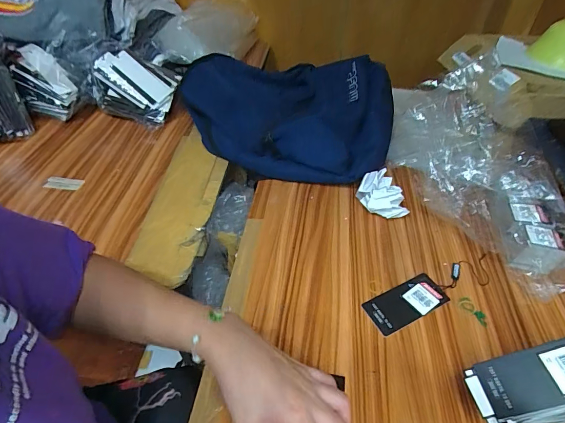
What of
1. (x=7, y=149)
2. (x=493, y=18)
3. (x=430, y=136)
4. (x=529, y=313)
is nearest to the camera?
(x=529, y=313)

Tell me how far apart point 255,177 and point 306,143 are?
0.114 m

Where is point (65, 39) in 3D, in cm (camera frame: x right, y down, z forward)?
(-44.7, -35.4, 71.5)

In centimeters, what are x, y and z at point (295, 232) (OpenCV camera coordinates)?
(1.9, 3.2, 52.4)

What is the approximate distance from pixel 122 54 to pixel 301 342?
0.663 m

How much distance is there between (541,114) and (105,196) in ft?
2.413

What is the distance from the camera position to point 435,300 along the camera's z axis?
0.438m

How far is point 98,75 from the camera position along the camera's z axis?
0.701 meters

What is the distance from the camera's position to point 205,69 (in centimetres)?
75.4

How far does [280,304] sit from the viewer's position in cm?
43.2

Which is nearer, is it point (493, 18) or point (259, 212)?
point (259, 212)

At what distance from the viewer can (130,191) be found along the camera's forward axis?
593mm

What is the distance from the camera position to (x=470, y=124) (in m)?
0.479

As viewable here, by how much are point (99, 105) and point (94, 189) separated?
232 mm

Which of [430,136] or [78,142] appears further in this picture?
[78,142]

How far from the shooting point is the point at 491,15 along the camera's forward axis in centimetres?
105.9

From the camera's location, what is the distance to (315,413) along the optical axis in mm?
279

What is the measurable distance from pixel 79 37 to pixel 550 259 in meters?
0.928

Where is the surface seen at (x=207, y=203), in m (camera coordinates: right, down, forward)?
(-0.123, -0.013, 0.561)

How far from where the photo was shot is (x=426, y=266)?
1.575 ft

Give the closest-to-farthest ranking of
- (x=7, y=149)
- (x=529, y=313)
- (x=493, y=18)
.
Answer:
(x=529, y=313) < (x=7, y=149) < (x=493, y=18)

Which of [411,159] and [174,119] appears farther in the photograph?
[174,119]

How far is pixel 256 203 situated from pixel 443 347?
13.15 inches
